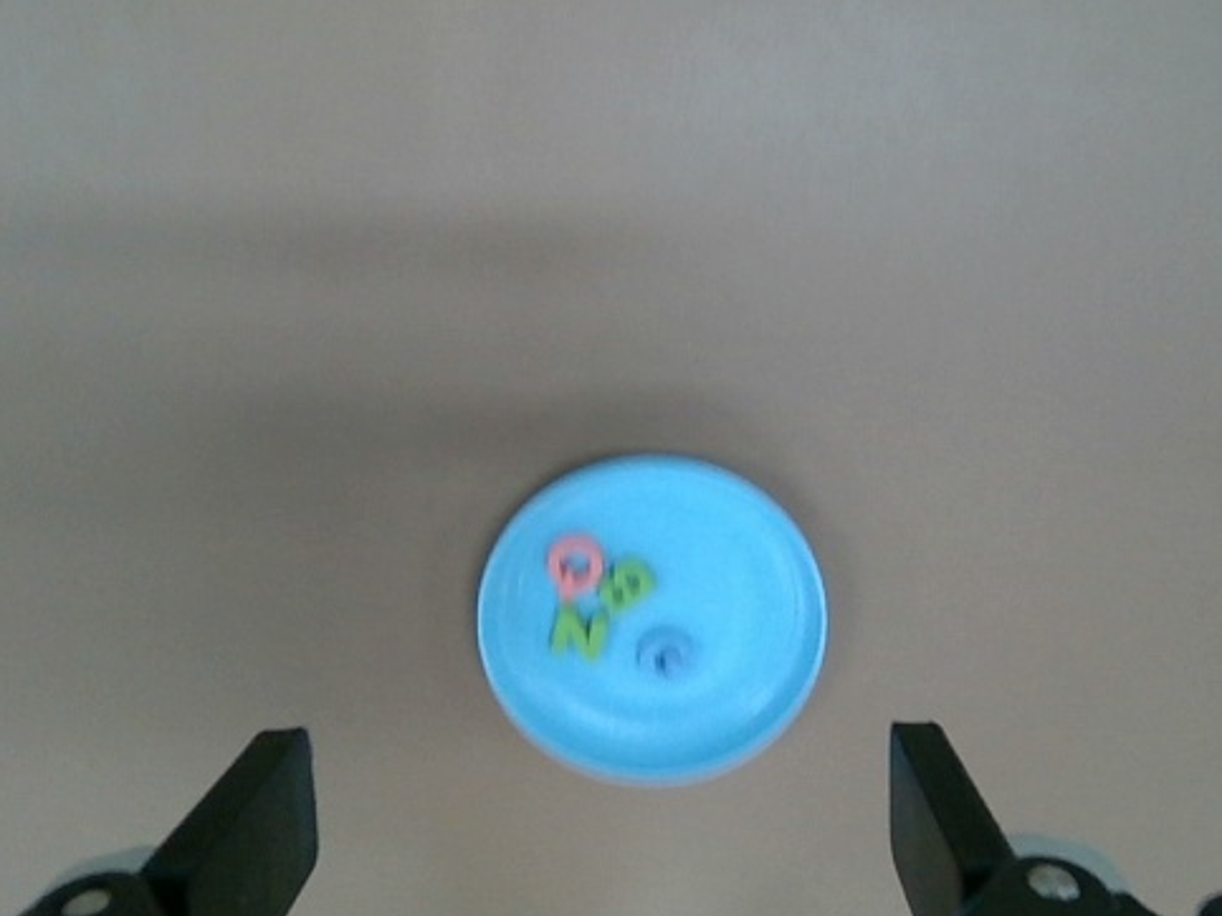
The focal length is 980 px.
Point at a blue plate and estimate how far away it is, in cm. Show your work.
Position in the image: (651, 590)
Edge pixels: (479, 619), (826, 619)
Size in the image = 826 - 479 = 347 px
Real size ≈ 19.8 cm
Distance = focal length × real size / size in the image = 980 × 19.8 / 347 = 55.9 cm
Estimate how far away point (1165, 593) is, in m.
0.577
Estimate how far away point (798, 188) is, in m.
0.526
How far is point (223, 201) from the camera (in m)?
0.528
